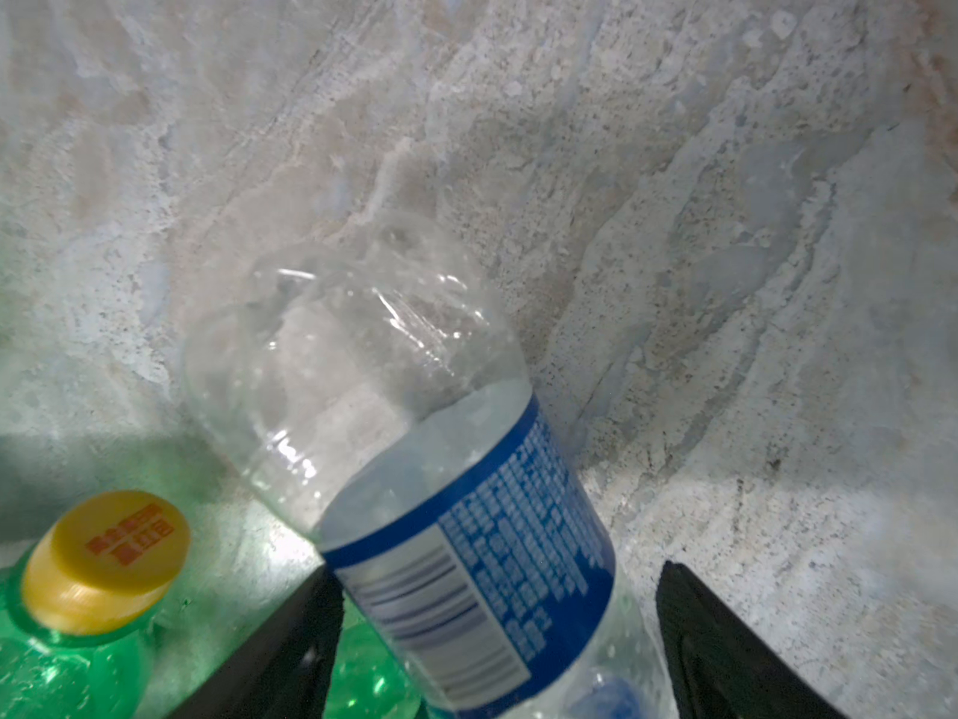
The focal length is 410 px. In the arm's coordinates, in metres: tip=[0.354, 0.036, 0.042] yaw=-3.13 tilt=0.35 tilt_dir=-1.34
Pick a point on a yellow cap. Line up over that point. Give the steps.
Yellow cap: at (103, 558)
Spot straight below the gripper: (492, 588)
Error right in the picture ~ -0.098 m
Error up in the picture ~ 0.002 m
Picture right, in the arm's axes = (cos(yaw), sin(yaw)) = (cos(-3.13), sin(-3.13)) = (-1.000, -0.012)
Picture up, in the arm's axes = (-sin(yaw), cos(yaw)) = (0.012, -1.000)
Move = error right * picture right + error up * picture up = -0.098 * (-1.000, -0.012) + 0.002 * (0.012, -1.000) = (0.098, -0.001) m
Goal = tip + move = (0.354, 0.036) + (0.098, -0.001) = (0.452, 0.035) m
Length of the move = sqrt(0.098**2 + (-0.001)**2) = 0.098 m
Lined up before the move (within 0.02 m)? 0.098 >= 0.02, so no
